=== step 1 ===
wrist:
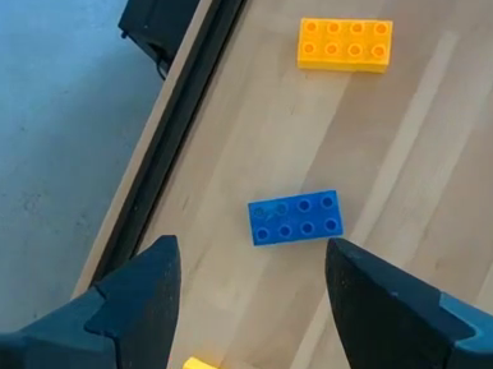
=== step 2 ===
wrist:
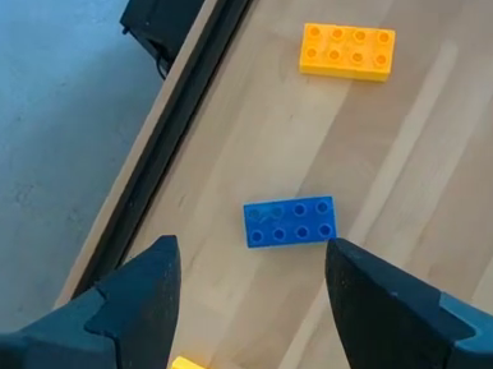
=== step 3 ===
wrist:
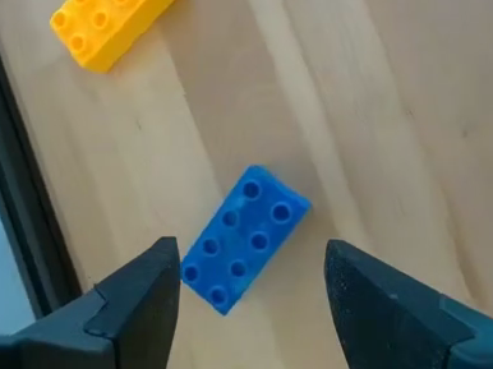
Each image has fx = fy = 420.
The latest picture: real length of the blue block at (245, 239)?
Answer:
64mm
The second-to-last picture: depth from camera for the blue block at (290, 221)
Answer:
297mm
